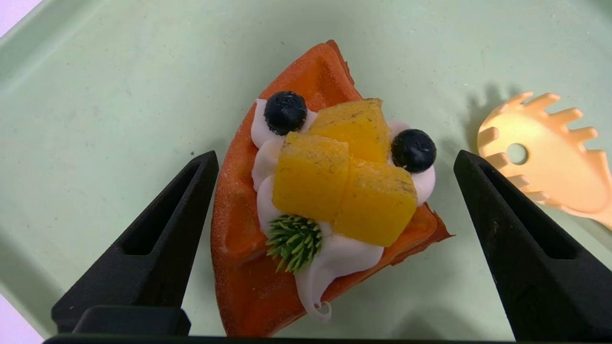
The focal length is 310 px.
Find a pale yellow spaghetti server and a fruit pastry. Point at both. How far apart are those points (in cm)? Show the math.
Pale yellow spaghetti server: pixel (562, 177), depth ~ 12.6 cm
Fruit pastry: pixel (323, 216), depth ~ 8.4 cm
Gap across the image ~ 10.0 cm
Depth gap = 12.6 - 8.4 = 4.2 cm
Distance = sqrt(gap across the image**2 + depth gap**2) = sqrt(10.0**2 + 4.2**2) = 10.8 cm
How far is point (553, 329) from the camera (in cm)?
6.6
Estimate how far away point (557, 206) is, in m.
0.122
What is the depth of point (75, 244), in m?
0.131
